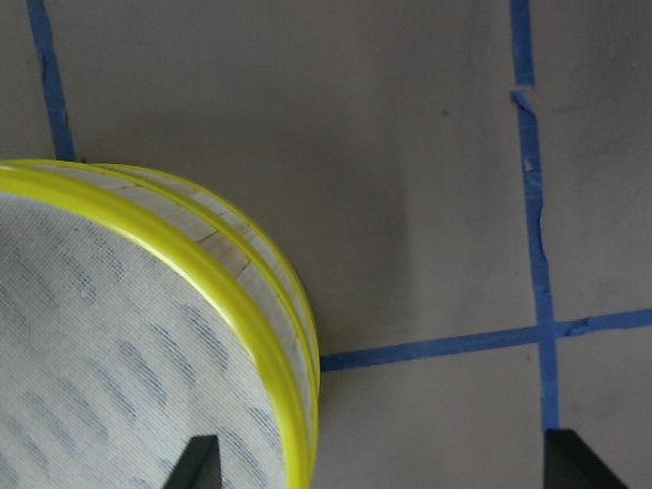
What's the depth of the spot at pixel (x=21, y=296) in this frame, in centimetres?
About 20.1 centimetres.
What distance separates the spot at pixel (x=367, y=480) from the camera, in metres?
About 0.309 metres.
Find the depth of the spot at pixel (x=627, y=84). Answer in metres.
About 0.275 metres.
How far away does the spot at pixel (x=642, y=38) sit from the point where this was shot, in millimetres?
About 272 millimetres.
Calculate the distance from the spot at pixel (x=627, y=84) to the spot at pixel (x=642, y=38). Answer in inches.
About 0.9 inches.
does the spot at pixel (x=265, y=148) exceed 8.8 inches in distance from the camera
Yes.
